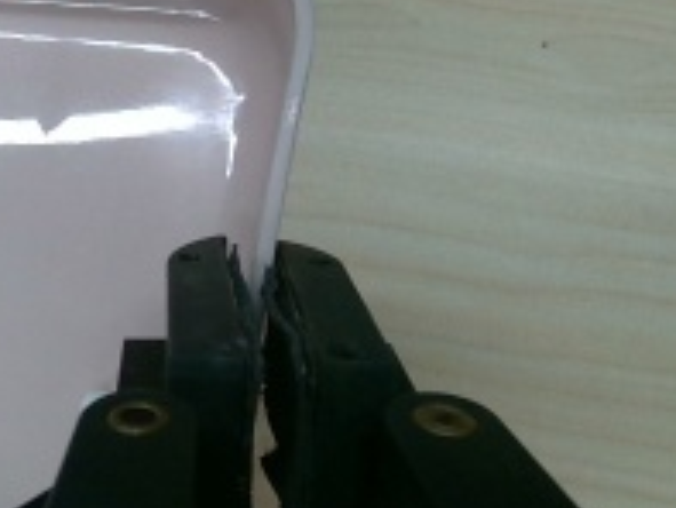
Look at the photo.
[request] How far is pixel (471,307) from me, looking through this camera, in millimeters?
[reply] Around 220 millimeters.
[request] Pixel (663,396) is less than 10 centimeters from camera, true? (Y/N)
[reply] N
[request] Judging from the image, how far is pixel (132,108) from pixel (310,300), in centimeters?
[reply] Roughly 10.8 centimeters.
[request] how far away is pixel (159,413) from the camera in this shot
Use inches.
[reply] Roughly 2.9 inches from the viewpoint.
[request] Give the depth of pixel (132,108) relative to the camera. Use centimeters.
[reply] Pixel (132,108) sits about 18.0 centimeters away.
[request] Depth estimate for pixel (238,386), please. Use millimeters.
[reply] 80 millimeters from the camera.
